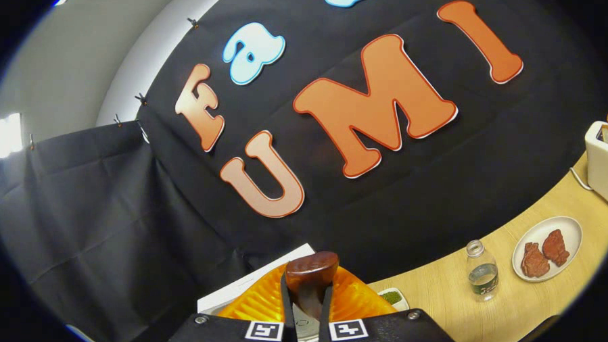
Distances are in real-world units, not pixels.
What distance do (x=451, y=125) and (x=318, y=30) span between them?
461 millimetres

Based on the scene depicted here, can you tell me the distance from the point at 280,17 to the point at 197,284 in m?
1.110

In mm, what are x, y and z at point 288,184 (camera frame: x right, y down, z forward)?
(-48, 49, 677)

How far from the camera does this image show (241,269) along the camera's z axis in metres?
0.837

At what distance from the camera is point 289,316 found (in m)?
0.074

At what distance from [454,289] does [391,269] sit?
29.3 cm

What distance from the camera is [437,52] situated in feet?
1.305

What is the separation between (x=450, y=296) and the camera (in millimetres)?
347

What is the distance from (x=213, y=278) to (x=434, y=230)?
0.830 metres

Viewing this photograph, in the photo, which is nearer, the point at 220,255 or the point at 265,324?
the point at 265,324

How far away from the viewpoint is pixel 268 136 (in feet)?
2.112

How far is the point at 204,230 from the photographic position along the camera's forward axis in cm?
84.9

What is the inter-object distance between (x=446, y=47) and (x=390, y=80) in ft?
0.668

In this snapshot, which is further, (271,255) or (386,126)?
(271,255)

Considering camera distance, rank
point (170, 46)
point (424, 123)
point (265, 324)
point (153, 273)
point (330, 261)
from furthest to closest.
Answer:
point (170, 46)
point (153, 273)
point (424, 123)
point (330, 261)
point (265, 324)

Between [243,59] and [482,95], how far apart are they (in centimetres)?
71.8

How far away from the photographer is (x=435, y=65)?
414 millimetres

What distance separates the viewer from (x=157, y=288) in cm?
54.3

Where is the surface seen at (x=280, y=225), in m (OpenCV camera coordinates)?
(-0.084, 0.221, 0.752)

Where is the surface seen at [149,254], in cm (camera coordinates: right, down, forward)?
(-58.2, 36.3, 61.2)

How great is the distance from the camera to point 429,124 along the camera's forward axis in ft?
1.544

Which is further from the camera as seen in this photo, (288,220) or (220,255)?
(220,255)

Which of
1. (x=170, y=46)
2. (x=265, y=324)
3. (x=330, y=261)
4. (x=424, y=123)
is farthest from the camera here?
(x=170, y=46)
